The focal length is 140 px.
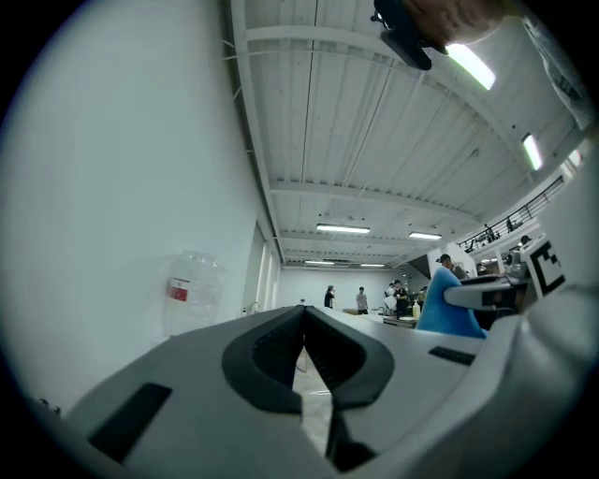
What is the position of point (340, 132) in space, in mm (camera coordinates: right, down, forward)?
(452, -1250, 1393)

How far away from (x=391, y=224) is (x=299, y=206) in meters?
2.40

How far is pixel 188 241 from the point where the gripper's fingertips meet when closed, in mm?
967

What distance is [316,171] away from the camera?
1987 millimetres

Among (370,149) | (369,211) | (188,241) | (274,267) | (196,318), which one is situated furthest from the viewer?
(274,267)

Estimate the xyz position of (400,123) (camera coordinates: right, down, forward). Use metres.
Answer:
(1.128, -1.320, 1.148)

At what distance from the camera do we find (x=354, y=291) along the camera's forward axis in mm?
4567

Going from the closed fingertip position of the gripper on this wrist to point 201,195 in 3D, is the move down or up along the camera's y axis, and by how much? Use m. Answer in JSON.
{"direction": "up", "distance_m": 0.353}

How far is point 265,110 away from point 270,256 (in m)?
3.46

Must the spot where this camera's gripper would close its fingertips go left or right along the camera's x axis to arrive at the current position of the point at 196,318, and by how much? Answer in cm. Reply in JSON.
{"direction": "left", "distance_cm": 52.6}

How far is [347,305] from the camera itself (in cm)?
440.1

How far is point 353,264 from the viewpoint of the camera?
4.77 m

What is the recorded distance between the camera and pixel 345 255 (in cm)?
465.0

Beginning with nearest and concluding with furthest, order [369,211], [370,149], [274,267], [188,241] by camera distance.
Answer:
[188,241], [370,149], [369,211], [274,267]

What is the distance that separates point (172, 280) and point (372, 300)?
17.644 ft

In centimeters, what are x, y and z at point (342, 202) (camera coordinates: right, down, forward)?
(78.4, -70.6, 263.4)

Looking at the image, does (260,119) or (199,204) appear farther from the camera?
(260,119)

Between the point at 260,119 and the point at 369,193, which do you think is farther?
the point at 369,193

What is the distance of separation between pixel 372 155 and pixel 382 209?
1.38 meters

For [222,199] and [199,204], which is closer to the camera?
[199,204]

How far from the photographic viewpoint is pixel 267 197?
2.29 metres

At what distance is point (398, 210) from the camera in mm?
2657

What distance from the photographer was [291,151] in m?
1.68

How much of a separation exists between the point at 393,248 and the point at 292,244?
3394 millimetres

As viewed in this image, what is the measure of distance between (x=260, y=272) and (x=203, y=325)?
2792 mm

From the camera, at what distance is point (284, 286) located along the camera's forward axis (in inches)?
182.00

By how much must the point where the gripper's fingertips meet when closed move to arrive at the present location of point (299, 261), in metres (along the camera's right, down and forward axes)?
(-0.065, 0.738, 4.754)
